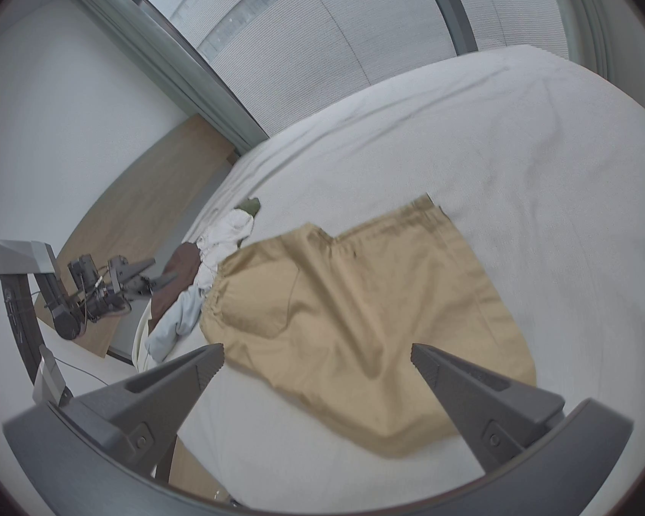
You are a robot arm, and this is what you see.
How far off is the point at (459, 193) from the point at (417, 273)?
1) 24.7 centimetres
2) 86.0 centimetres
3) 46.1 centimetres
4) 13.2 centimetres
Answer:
4
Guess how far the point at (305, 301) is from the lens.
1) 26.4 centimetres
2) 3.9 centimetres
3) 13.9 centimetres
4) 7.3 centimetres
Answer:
1
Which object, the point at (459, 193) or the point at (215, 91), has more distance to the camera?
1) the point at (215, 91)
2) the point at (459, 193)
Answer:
1
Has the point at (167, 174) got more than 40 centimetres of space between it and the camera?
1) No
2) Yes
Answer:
2
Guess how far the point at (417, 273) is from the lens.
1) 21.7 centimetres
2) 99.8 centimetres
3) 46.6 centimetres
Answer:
1
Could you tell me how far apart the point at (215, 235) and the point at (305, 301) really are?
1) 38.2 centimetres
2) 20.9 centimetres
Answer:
1
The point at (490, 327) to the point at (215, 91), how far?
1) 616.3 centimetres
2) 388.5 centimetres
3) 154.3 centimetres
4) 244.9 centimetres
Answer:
3
